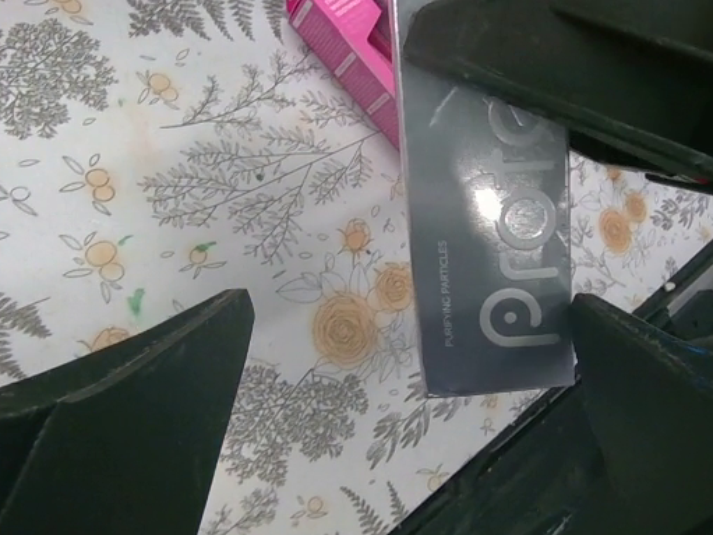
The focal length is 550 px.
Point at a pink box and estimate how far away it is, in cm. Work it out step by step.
Location: (331, 10)
Edge pixels: (331, 70), (379, 30)
Apparent size = sqrt((379 - 331)^2 + (70 - 30)^2) = 62 px
Physical size: about 3.8 cm
Distance from the camera = focal length * physical size / apparent size = 550 * 3.8 / 62 = 33.7 cm
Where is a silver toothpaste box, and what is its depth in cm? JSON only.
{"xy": [486, 165], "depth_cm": 14.0}
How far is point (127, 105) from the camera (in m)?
0.27
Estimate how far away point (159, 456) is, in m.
0.10
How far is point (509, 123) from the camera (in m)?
0.14
